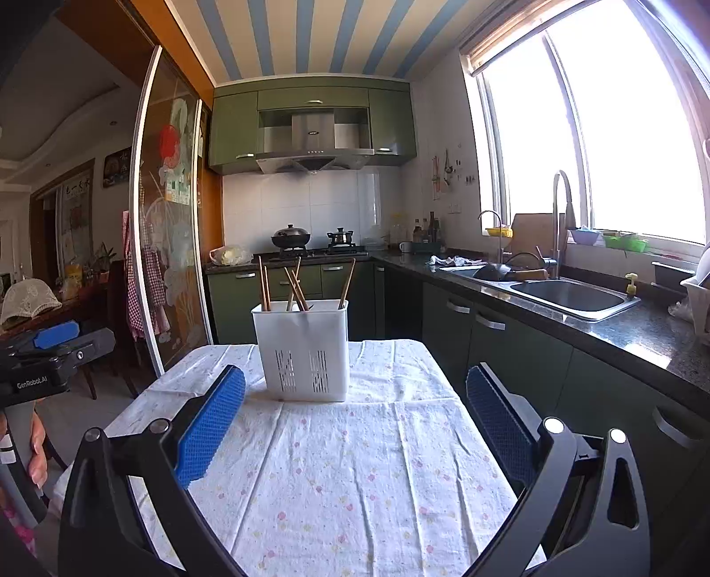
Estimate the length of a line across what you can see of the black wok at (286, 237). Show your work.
True size: about 31.0 cm
Opposite edges: (271, 238), (310, 236)
Apparent size = sqrt((310 - 271)^2 + (238 - 236)^2) = 39 px
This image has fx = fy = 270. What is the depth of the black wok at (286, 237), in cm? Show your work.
Distance from the camera = focal length * true size / apparent size = 270 * 31.0 / 39 = 214.6 cm
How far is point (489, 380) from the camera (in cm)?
9.2
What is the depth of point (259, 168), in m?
2.188
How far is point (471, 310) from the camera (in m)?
0.825
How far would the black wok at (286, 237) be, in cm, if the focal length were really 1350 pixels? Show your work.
Distance from the camera = focal length * true size / apparent size = 1350 * 31.0 / 39 = 1073.1 cm
